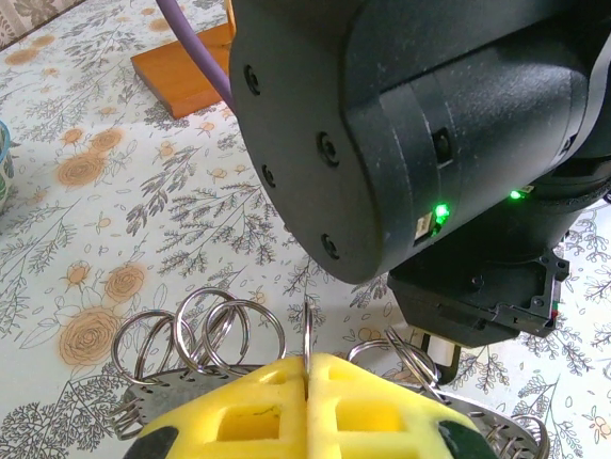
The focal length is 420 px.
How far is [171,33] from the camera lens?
0.528 meters

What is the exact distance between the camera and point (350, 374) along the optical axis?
0.265 feet

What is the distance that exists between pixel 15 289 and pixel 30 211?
7.8 cm

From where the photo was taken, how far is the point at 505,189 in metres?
0.083

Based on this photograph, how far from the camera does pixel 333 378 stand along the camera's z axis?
0.269 feet

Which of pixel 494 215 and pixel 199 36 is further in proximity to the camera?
pixel 199 36

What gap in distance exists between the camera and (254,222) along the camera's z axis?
1.044 feet

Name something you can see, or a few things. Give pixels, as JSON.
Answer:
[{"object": "keyring", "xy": [306, 331]}]

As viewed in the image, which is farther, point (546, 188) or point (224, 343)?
point (224, 343)

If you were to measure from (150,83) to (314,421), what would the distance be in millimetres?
435

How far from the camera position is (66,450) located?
0.223m

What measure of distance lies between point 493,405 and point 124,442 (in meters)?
0.202

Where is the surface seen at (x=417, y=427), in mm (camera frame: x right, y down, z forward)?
(17, 30, 63)

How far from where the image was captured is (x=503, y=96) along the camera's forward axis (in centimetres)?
7.0

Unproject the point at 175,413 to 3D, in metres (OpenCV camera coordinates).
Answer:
(-0.022, 0.030, 0.069)

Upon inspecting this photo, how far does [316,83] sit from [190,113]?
0.379 metres

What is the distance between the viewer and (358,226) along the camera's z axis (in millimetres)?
75

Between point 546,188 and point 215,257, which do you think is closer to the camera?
point 546,188
